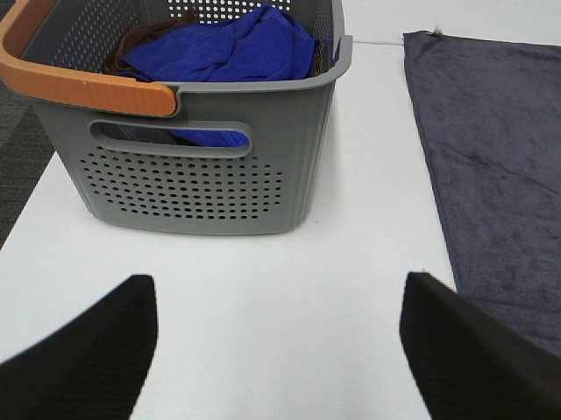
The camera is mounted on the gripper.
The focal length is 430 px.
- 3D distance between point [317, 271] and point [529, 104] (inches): 16.2
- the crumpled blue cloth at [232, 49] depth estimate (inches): 21.3
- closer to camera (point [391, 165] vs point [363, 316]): point [363, 316]
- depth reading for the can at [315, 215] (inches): Can not visible
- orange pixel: Not in view
